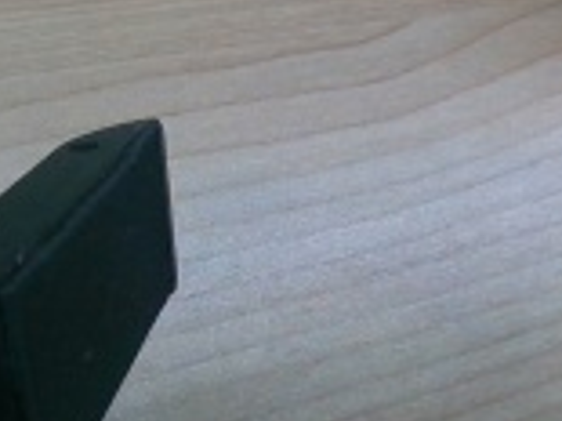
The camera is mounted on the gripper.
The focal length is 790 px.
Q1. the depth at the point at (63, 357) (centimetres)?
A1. I'd estimate 7.7 cm.

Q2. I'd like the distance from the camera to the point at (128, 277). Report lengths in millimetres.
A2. The camera is 89 mm from the point at (128, 277).

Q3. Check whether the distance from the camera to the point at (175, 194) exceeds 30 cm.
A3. No

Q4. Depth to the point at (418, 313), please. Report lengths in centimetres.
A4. I'd say 13.0 cm.

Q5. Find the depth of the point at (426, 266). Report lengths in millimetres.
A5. Looks like 134 mm.

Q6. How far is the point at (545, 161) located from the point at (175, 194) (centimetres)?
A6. About 6.8 cm, straight-line.

